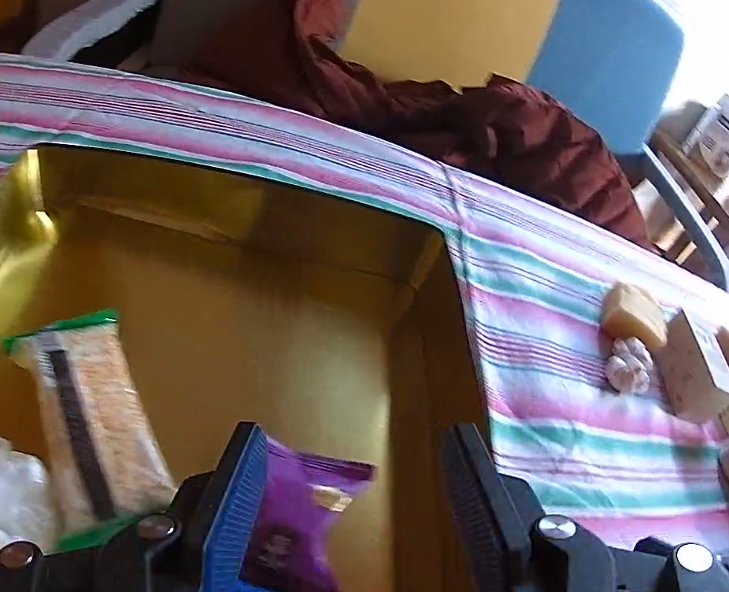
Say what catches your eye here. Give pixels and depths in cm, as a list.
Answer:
- purple snack pouch (303, 527): 16.3 cm
- dark red cloth (468, 126): 66.4 cm
- gold tray (287, 260): 31.6 cm
- long cracker packet (90, 417): 17.0 cm

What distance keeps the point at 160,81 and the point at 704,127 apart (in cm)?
138.1

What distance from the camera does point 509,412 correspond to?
29.3cm

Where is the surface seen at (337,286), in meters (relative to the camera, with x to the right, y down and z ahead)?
(-0.018, -0.006, 0.315)

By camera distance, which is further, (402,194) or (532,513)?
(402,194)

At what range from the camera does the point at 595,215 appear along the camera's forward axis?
2.218 ft

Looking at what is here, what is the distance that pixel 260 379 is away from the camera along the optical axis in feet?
0.823

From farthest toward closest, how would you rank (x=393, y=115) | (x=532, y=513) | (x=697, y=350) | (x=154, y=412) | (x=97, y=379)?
(x=393, y=115) > (x=697, y=350) > (x=154, y=412) > (x=97, y=379) > (x=532, y=513)

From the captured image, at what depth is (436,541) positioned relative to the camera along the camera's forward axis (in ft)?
0.706

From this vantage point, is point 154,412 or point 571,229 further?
point 571,229

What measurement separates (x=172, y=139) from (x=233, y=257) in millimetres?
147

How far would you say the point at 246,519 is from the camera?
0.092 m

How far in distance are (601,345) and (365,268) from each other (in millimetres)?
218

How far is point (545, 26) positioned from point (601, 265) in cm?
65.6

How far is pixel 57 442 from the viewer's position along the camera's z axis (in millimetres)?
157

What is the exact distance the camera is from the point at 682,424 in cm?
35.7

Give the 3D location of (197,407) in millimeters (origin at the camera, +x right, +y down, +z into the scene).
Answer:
(-83, 55, 227)

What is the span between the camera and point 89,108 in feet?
1.193
